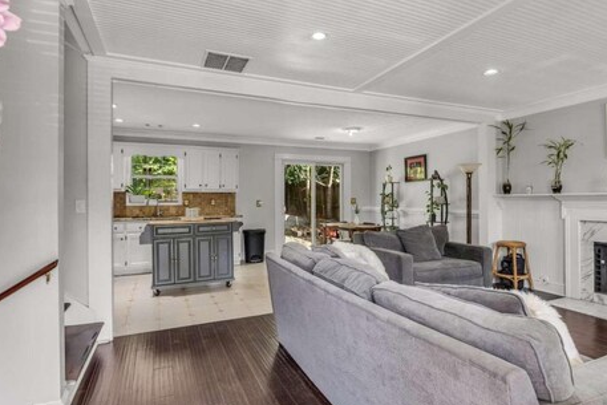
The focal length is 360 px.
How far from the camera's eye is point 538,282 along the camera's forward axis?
4812 mm

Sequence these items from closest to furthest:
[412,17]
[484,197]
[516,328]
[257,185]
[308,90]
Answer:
[516,328] < [412,17] < [308,90] < [484,197] < [257,185]

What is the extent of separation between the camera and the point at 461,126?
583 centimetres

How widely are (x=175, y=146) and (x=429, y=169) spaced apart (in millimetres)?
4696

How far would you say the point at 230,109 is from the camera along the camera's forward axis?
5.03m

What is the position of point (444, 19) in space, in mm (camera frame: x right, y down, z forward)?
(1011, -1316, 2543)

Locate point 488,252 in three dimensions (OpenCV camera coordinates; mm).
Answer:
(2220, 603, 4298)

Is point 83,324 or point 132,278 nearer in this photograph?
point 83,324

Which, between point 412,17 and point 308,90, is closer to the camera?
point 412,17

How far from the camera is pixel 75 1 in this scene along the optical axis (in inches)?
93.5

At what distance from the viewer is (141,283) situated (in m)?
5.63

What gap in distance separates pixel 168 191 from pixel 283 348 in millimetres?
4524

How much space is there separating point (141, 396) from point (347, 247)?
1.91 metres

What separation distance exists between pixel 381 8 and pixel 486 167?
3535mm

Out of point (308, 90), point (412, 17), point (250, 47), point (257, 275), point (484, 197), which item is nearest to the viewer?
point (412, 17)

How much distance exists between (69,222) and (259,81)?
2.22m

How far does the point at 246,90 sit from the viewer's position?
379 cm

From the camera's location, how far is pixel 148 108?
496 centimetres

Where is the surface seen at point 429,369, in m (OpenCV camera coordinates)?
(0.43, 0.57, 1.24)

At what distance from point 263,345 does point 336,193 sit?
542 cm

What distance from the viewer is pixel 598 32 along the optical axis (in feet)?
8.93

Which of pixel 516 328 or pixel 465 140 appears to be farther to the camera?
pixel 465 140

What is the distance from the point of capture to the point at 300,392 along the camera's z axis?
2414 mm
